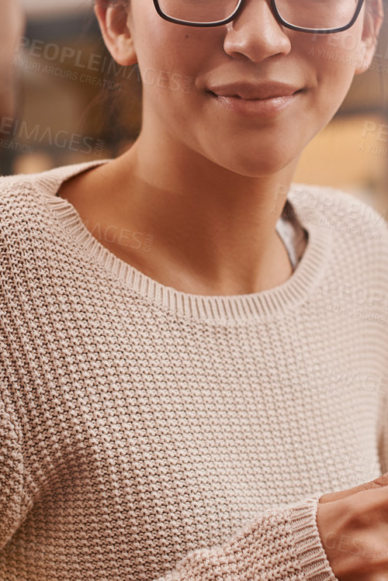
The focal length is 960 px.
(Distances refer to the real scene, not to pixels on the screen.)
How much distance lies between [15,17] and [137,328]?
1.05ft

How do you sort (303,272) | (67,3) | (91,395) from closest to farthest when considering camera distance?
(91,395) < (303,272) < (67,3)

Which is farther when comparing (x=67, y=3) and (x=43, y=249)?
(x=67, y=3)

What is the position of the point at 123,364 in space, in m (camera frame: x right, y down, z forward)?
(-0.05, 0.06, 0.72)

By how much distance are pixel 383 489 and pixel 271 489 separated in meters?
0.18

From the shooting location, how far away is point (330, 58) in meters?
0.75

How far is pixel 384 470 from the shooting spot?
3.02 feet

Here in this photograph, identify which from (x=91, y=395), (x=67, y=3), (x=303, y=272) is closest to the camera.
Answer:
(x=91, y=395)

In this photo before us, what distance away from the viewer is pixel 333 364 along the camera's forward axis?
831 millimetres

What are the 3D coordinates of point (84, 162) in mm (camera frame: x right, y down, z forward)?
(-100, -117, 876)

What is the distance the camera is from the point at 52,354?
697mm

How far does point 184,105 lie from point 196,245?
0.12 m

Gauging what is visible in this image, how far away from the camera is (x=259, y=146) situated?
74 centimetres

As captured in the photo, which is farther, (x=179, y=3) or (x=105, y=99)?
(x=105, y=99)

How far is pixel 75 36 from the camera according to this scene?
112cm

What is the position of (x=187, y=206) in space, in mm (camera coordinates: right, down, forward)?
(-6, -70, 796)

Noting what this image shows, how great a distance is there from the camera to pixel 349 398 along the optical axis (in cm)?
83

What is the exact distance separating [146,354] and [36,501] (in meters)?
0.14

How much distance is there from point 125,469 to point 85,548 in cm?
7

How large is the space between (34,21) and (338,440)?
59.1 inches

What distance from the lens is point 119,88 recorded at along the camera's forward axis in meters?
0.86

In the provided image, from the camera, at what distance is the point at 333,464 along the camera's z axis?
0.78 m

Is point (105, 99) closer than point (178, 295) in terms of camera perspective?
No
